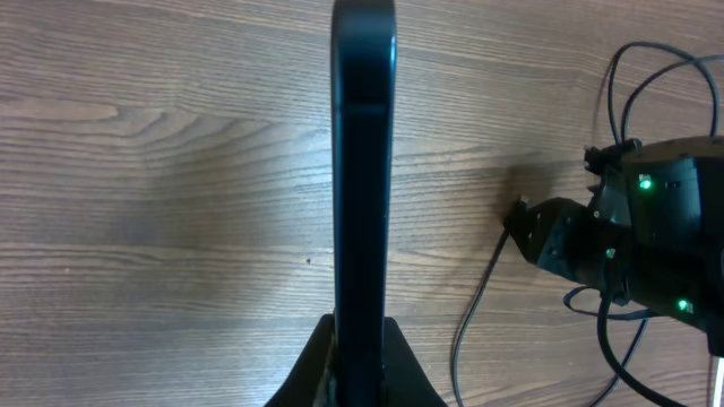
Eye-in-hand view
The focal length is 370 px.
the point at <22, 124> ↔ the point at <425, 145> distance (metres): 0.363
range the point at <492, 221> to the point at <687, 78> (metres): 0.341
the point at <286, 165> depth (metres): 0.360
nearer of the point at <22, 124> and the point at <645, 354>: point at <22, 124>
